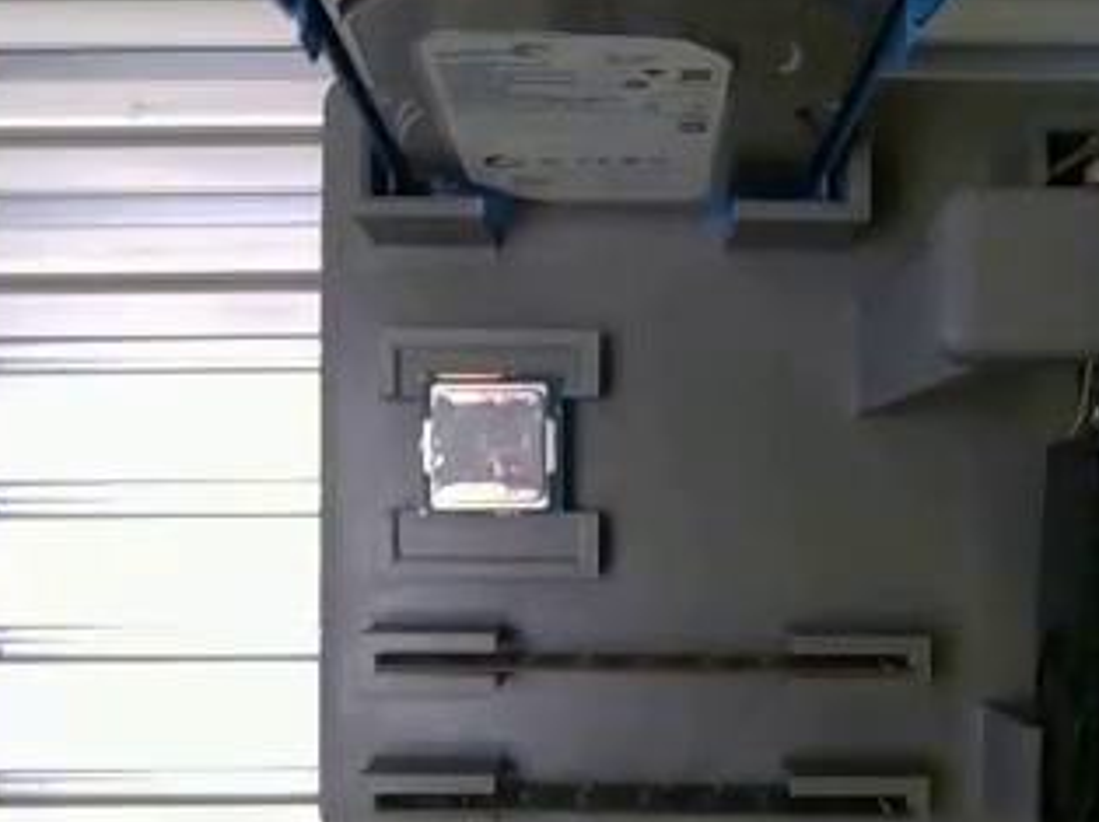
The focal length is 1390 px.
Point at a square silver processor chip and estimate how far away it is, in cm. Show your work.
Pixel: (491, 428)
Edge pixels: (421, 445), (558, 445)
Size in pixels = 558 - 421 = 137 px
Physical size ≈ 3.5 cm
Depth = focal length · physical size / size in pixels = 1390 · 3.5 / 137 = 35.5 cm
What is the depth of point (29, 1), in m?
0.371
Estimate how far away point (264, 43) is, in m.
0.373
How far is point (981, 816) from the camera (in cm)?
37.0
